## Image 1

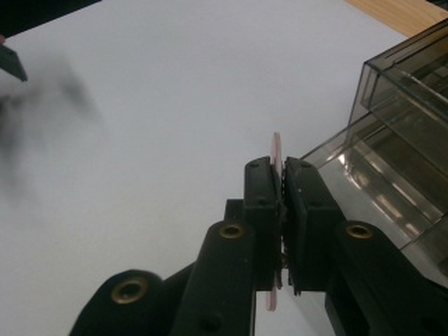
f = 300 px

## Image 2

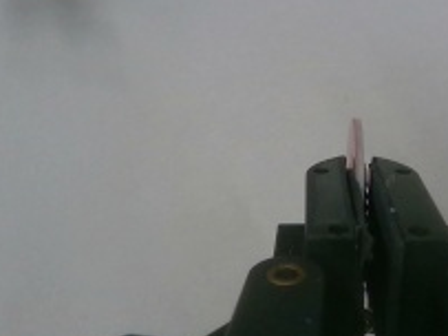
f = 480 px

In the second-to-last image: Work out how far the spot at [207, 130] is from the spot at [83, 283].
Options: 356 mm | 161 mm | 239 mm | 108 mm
161 mm
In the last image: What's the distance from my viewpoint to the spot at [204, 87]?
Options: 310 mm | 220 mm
220 mm
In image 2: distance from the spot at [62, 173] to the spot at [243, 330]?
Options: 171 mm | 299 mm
171 mm
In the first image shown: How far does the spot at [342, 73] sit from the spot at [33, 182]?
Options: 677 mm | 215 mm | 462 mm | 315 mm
315 mm
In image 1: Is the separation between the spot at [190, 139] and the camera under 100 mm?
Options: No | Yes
No
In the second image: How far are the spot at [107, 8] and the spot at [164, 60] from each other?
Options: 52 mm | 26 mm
52 mm
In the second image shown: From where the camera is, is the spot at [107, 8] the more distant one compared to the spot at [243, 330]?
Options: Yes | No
Yes
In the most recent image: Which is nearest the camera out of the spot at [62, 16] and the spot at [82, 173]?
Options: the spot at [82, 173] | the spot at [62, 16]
the spot at [82, 173]
